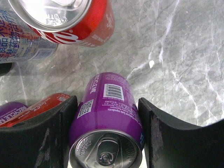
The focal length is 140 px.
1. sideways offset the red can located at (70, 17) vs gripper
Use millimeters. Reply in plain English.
From here, 24 millimeters to the left.
